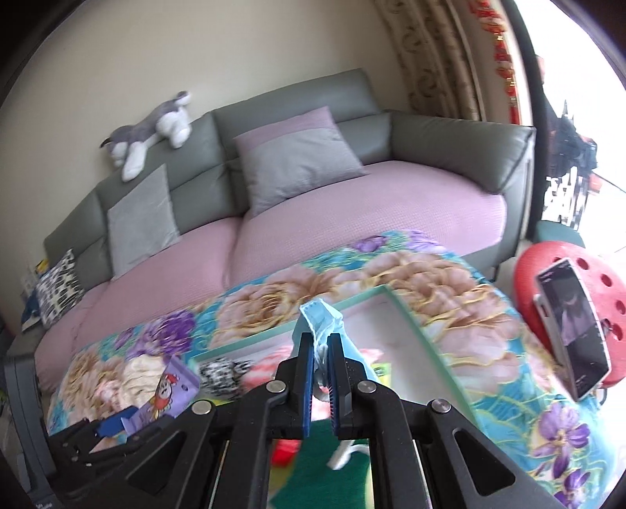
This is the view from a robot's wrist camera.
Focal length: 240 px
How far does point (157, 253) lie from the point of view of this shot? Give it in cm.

78.4

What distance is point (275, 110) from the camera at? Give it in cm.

86.7

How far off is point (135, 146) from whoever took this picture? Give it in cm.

80.5

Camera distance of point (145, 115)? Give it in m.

0.865

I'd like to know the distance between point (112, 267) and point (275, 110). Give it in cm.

100.7

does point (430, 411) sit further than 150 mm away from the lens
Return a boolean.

false

